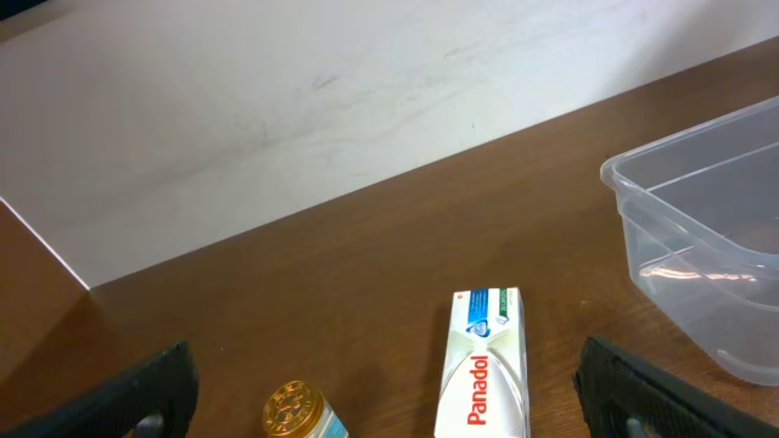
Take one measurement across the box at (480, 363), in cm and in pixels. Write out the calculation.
Real size ≈ 5.1 cm
Edge pixels: (444, 363), (525, 363)
Apparent size = 525 - 444 = 81 px
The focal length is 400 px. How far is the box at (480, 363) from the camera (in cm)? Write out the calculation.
Distance = focal length × real size / apparent size = 400 × 5.1 / 81 = 25.2 cm
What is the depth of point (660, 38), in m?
0.572
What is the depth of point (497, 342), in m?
0.266
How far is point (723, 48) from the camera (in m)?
0.585
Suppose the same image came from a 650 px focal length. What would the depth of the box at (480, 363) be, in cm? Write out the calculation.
Distance = focal length × real size / apparent size = 650 × 5.1 / 81 = 40.9 cm
